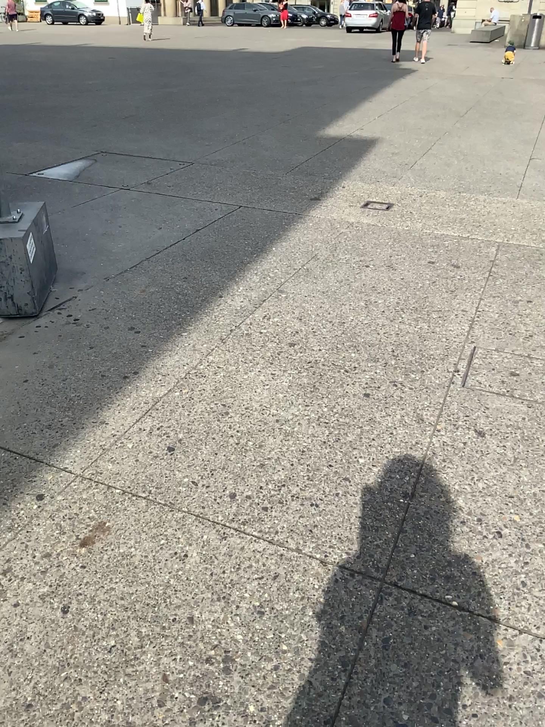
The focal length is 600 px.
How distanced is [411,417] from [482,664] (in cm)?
109

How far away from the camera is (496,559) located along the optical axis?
186cm

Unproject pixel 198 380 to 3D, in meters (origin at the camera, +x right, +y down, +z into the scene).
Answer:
(-0.33, 0.11, 2.74)

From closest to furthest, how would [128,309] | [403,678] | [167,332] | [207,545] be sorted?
1. [403,678]
2. [207,545]
3. [167,332]
4. [128,309]

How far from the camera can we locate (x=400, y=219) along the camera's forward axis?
484 cm

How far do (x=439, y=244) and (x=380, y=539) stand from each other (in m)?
2.90

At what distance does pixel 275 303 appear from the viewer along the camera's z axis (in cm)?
345

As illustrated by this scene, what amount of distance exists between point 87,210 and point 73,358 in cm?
247

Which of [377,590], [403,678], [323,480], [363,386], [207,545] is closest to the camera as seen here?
[403,678]

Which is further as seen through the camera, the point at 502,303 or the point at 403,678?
the point at 502,303

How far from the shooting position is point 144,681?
1.53 metres

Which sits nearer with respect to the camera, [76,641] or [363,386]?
[76,641]

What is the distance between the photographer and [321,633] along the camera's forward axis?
64.6 inches

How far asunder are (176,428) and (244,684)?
110cm

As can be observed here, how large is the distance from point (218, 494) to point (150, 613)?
20.0 inches

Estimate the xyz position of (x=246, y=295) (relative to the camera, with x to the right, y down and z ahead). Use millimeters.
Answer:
(-143, -354, 3549)

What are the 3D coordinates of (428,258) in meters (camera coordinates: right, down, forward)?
(1.07, -0.66, 4.09)

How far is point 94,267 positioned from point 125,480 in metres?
2.11

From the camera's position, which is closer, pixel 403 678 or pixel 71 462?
pixel 403 678

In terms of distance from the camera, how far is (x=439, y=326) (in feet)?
10.6

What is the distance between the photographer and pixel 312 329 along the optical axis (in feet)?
10.4

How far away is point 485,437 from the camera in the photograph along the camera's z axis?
2391 millimetres

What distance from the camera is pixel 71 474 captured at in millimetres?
2191
